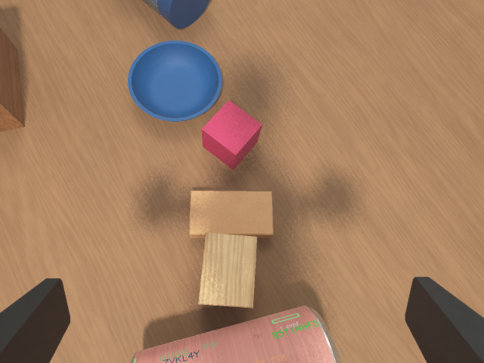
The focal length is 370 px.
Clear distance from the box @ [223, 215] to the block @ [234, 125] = 1 inch
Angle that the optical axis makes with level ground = 71 deg
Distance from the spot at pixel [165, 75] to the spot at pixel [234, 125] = 4 inches
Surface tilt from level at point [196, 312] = 0 deg
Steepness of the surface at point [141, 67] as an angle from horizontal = 58 deg
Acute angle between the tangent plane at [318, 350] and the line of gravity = 72 deg
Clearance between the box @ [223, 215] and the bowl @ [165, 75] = 2 inches
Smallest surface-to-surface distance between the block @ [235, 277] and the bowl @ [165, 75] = 4 inches
